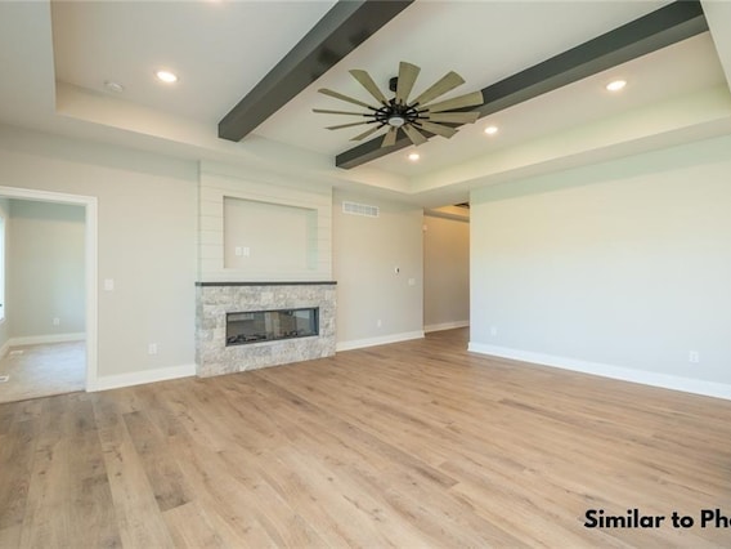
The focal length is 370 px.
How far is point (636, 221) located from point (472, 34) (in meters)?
3.19

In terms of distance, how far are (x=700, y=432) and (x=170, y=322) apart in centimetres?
546

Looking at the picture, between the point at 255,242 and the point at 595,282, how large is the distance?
15.5ft

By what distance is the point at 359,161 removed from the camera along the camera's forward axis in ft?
16.8

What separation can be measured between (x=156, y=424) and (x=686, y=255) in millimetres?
5584

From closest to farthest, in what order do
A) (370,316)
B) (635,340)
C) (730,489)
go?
1. (730,489)
2. (635,340)
3. (370,316)

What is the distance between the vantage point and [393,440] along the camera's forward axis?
9.32 ft

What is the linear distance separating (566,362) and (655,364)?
3.36 ft

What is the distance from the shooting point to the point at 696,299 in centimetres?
387

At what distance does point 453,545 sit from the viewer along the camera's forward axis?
1715 mm

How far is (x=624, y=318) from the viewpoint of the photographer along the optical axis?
442cm

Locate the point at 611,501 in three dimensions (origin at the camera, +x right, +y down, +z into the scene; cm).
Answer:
(139, 128, 202)

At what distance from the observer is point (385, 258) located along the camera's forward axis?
691 centimetres

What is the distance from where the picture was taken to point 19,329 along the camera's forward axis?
6.73 metres

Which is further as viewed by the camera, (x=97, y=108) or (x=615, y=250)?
(x=615, y=250)

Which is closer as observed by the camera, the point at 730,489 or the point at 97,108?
the point at 730,489

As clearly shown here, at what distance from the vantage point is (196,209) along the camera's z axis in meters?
4.85

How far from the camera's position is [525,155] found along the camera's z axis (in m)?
4.71

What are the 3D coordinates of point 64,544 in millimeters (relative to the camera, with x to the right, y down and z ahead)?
(-1406, 1265, 1785)

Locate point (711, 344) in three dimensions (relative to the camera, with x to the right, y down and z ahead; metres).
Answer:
(3.68, 0.75, 3.78)

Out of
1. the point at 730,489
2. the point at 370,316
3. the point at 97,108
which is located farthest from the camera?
the point at 370,316

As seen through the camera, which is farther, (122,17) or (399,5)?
(122,17)

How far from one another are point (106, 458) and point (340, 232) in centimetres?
438
